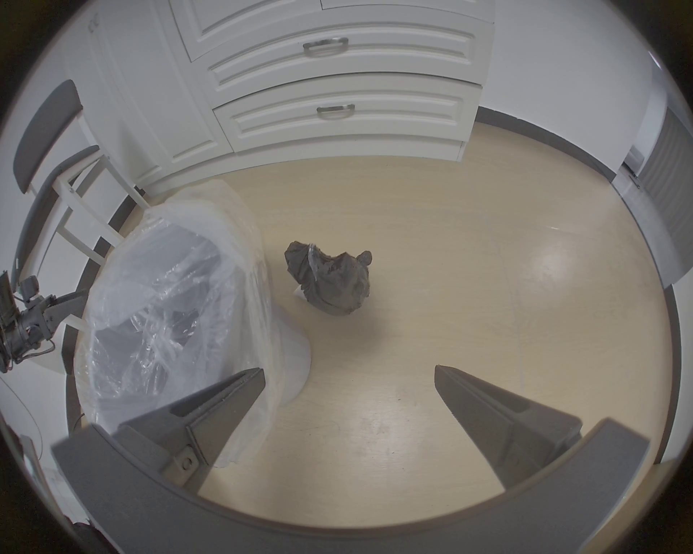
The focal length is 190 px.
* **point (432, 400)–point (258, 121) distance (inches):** 33
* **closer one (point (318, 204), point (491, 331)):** point (491, 331)
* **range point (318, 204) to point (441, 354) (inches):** 17
